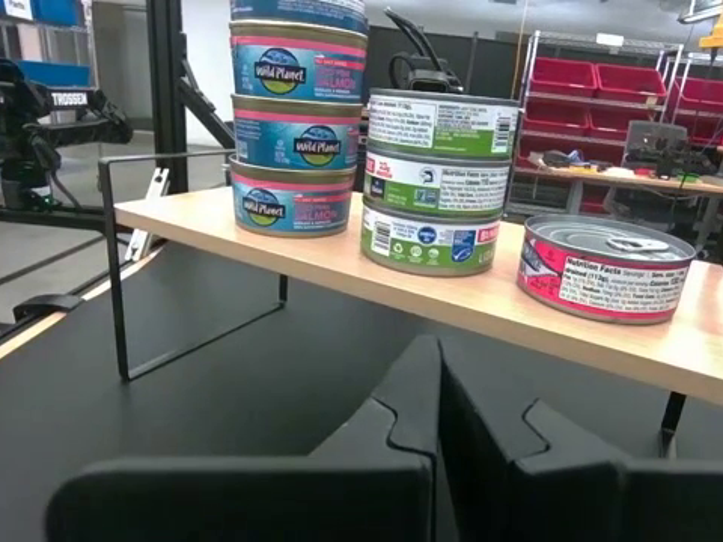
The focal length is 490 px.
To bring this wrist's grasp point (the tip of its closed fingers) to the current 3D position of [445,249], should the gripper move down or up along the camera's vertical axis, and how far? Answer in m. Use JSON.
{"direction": "up", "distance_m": 0.031}

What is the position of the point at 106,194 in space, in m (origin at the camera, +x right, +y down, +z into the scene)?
(-0.179, -0.054, 0.354)

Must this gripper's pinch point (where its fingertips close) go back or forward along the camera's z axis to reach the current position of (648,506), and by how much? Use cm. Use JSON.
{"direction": "back", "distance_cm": 7.5}

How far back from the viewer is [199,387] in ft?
1.341

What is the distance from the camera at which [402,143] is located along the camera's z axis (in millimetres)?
251

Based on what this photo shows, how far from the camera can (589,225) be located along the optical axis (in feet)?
0.914

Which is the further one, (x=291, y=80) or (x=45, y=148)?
(x=45, y=148)

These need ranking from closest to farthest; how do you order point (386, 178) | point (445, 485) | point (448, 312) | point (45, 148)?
point (448, 312), point (386, 178), point (445, 485), point (45, 148)

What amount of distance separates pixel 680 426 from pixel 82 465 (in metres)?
0.457

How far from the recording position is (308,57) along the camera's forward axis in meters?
0.278

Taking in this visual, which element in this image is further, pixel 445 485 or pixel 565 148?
pixel 565 148

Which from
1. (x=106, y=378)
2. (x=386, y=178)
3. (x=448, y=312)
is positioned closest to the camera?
(x=448, y=312)

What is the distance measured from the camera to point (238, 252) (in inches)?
11.92

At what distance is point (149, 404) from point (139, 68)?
502.4cm

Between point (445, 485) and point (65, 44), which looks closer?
point (445, 485)

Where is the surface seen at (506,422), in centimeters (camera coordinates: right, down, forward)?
(2.0, 2.1, 6.6)

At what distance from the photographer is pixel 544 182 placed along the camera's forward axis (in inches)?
149.08

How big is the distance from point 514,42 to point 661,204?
179.4cm

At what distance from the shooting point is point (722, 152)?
11.028 ft

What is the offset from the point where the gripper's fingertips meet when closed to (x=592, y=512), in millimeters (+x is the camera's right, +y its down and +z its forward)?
(2, 1, -69)

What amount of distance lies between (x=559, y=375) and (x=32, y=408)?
1.458 ft

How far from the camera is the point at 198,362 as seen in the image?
44.6 centimetres

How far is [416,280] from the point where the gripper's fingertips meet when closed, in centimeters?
15.3

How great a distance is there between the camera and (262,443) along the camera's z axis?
1.147ft

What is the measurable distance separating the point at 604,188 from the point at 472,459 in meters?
3.908

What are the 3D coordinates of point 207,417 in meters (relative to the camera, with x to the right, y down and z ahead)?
(-0.116, 0.111, 0.374)

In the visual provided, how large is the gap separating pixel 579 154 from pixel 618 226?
3.764m
